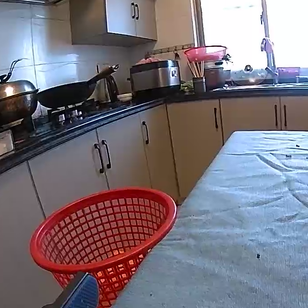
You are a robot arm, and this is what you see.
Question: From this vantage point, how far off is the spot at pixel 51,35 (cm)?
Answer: around 156.3 cm

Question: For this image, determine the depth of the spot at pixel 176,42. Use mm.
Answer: around 2201 mm

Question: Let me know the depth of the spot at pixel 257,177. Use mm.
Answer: around 420 mm

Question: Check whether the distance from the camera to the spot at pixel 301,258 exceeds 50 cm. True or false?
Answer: false

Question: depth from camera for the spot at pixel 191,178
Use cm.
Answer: around 189.4 cm

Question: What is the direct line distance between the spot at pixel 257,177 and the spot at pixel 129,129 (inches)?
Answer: around 40.7 in

